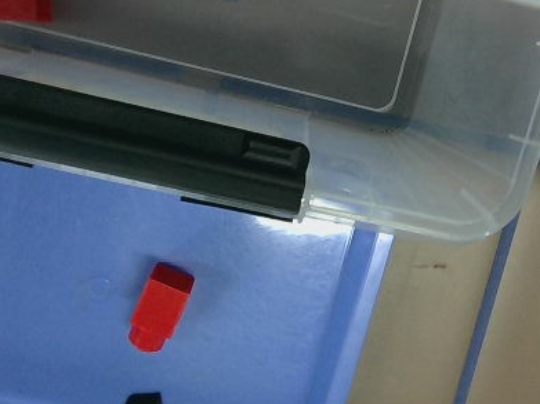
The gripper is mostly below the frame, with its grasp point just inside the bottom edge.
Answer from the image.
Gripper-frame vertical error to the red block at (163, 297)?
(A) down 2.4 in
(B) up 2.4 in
A

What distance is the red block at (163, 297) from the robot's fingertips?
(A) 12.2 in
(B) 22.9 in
A

